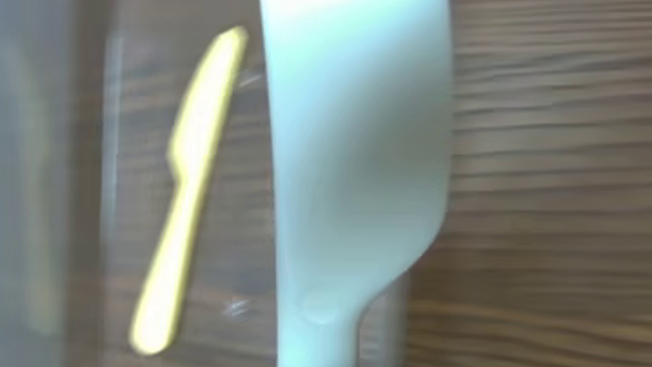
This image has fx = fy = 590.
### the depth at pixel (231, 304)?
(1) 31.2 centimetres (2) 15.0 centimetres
(1)

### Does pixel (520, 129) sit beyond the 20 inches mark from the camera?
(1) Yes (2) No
(2)

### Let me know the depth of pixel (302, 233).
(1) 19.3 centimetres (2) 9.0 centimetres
(2)

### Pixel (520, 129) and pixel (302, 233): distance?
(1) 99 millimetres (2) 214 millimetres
(2)

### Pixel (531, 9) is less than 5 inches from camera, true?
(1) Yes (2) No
(2)

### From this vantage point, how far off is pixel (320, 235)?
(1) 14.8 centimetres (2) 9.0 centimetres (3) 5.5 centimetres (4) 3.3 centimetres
(2)

